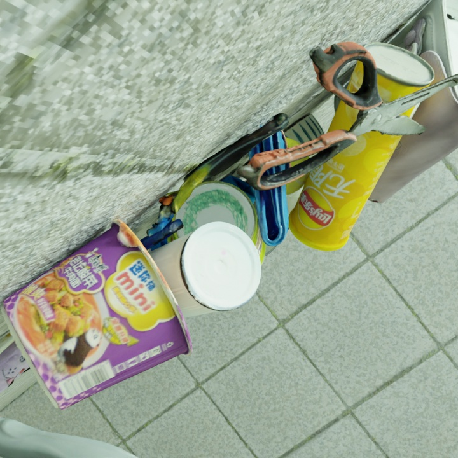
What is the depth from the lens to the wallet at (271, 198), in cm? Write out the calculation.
Opposite edges: (267, 138), (275, 246)
True size parallel to the image plane ≈ 10.3 cm
Size in pixels = sqrt((275 - 267)^2 + (246 - 138)^2) = 108 px
Focal length ≈ 580 px
Distance from the camera = focal length * true size / size in pixels = 580 * 10.3 / 108 = 55.3 cm
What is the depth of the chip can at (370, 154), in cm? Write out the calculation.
Opposite edges: (406, 49), (302, 243)
True size parallel to the image plane ≈ 22.2 cm
Size in pixels = sqrt((406 - 302)^2 + (243 - 49)^2) = 220 px
Distance from the camera = focal length * true size / size in pixels = 580 * 22.2 / 220 = 58.5 cm
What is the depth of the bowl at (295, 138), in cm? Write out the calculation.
Opposite edges: (313, 116), (286, 194)
True size parallel to the image plane ≈ 10.5 cm
Size in pixels = sqrt((313 - 286)^2 + (194 - 116)^2) = 83 px
Distance from the camera = focal length * true size / size in pixels = 580 * 10.5 / 83 = 73.4 cm
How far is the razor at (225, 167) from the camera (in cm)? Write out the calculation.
Opposite edges: (152, 224), (285, 114)
True size parallel to the image plane ≈ 13.7 cm
Size in pixels = sqrt((285 - 152)^2 + (224 - 114)^2) = 173 px
Distance from the camera = focal length * true size / size in pixels = 580 * 13.7 / 173 = 45.9 cm
